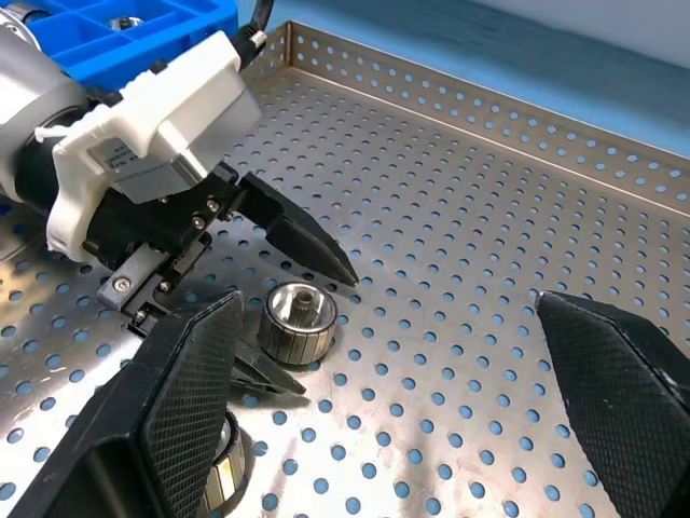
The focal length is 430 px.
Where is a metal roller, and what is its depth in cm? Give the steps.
Pixel: (300, 312)
Endpoints: (290, 362), (306, 284)
Size in the image = sqrt((306 - 290)^2 + (362 - 284)^2) = 80 px
Actual size ≈ 3.8 cm
Depth = focal length * actual size / size in the image = 430 * 3.8 / 80 = 20.4 cm
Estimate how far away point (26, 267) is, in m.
0.227
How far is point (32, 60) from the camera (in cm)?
15.3
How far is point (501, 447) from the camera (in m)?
0.194
